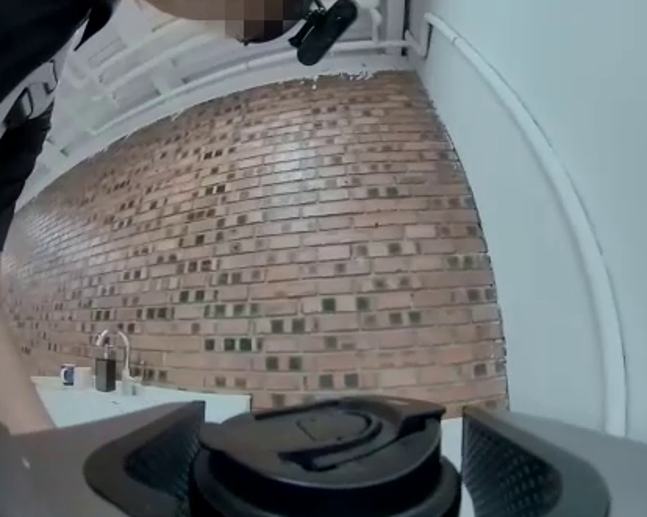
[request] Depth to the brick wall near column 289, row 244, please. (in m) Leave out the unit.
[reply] 0.828
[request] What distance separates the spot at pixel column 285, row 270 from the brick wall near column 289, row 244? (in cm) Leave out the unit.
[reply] 9.8
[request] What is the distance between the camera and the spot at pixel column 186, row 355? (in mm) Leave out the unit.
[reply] 726
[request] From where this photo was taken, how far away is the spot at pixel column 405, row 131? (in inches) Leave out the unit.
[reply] 38.2
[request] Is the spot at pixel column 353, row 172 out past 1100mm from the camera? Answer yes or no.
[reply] No
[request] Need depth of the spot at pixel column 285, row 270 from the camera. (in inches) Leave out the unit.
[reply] 31.2
